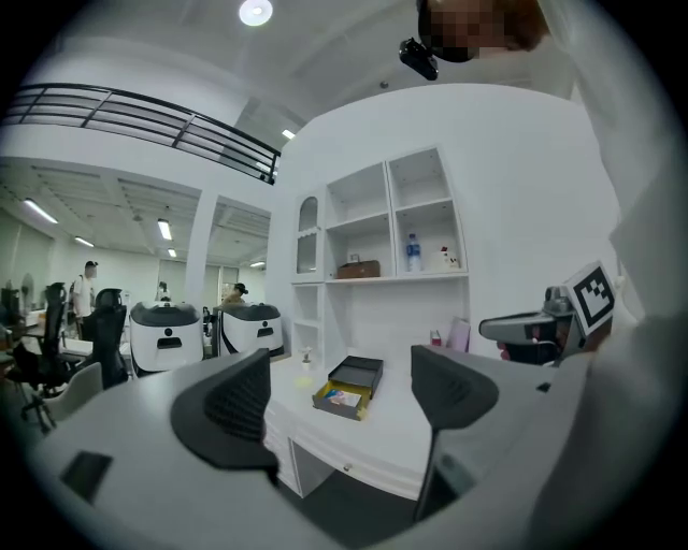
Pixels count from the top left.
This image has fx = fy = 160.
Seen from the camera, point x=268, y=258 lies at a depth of 209.4 centimeters.
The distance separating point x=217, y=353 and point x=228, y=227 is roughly 253.3 centimeters.
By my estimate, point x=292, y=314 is 104.2 centimeters from the camera.
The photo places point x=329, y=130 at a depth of 168.4 centimeters.
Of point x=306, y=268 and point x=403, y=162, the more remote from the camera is point x=306, y=268.
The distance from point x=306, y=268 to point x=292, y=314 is 32.9 centimeters.
